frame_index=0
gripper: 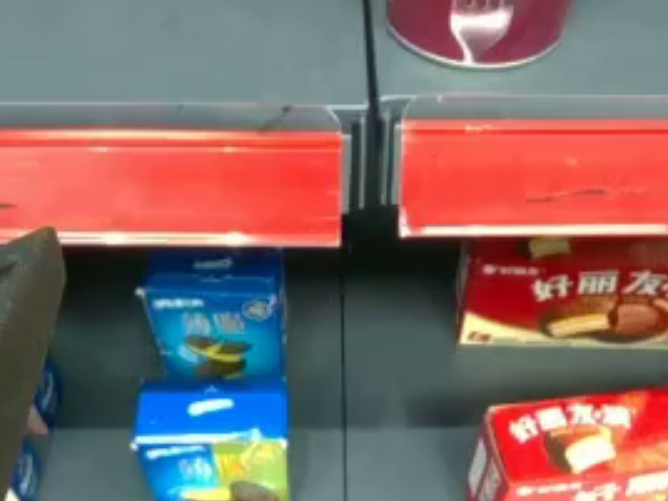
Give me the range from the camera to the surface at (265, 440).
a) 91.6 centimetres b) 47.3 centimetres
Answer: b) 47.3 centimetres
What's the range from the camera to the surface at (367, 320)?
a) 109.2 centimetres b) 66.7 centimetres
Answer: b) 66.7 centimetres
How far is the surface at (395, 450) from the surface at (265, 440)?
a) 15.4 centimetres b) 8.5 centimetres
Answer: a) 15.4 centimetres
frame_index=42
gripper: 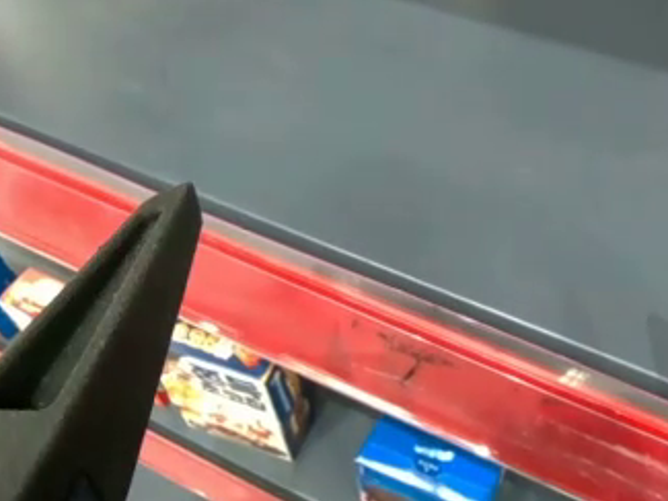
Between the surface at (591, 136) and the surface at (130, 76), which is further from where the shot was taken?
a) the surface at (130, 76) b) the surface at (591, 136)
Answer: a) the surface at (130, 76)
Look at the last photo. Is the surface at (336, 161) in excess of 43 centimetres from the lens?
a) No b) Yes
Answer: a) No
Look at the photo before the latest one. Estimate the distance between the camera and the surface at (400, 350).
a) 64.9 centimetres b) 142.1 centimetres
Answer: a) 64.9 centimetres
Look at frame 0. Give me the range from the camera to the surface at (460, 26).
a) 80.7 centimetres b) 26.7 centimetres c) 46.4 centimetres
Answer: b) 26.7 centimetres
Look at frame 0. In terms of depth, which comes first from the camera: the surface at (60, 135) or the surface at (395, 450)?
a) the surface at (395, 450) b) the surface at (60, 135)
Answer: b) the surface at (60, 135)
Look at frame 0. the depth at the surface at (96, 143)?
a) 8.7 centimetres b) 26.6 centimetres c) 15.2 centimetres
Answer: b) 26.6 centimetres
